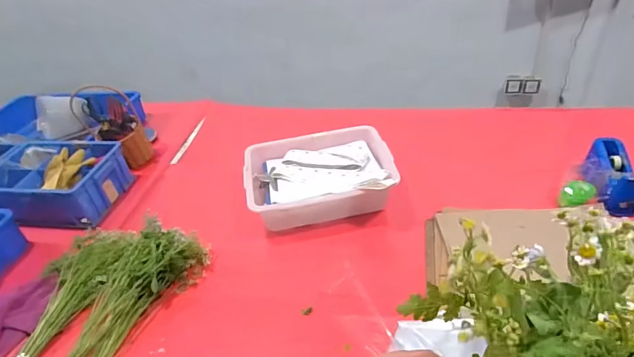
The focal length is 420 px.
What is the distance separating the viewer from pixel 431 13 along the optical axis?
2333mm

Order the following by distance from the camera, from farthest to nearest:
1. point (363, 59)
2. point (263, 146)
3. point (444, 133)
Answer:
1. point (363, 59)
2. point (444, 133)
3. point (263, 146)

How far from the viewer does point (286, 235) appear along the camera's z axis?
1122 mm

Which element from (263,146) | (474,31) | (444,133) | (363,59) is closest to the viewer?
(263,146)

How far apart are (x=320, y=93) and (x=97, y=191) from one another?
194.3 cm

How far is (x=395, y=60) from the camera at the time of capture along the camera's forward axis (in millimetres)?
2624

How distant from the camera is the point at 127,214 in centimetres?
125.8

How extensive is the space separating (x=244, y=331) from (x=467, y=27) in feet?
6.68

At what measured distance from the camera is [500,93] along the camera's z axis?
2351mm

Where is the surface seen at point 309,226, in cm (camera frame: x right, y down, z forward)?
(-2.1, 13.1, 114.7)

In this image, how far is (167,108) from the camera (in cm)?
169.9

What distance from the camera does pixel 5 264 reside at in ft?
3.50

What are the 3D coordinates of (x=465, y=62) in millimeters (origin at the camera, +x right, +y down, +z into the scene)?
(843, -658, 2362)

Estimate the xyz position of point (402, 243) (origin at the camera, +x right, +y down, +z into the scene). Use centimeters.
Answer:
(21.9, 16.7, 106.8)

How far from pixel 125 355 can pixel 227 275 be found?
0.883 feet

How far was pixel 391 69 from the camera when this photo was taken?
2665mm

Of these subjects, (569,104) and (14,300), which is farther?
(569,104)

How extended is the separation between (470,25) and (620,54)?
72.3 centimetres

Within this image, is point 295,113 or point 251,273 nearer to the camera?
point 251,273

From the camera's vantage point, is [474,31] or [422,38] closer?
[474,31]

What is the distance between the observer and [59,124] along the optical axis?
1645mm

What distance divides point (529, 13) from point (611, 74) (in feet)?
1.80

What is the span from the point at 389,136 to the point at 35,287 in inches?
43.33
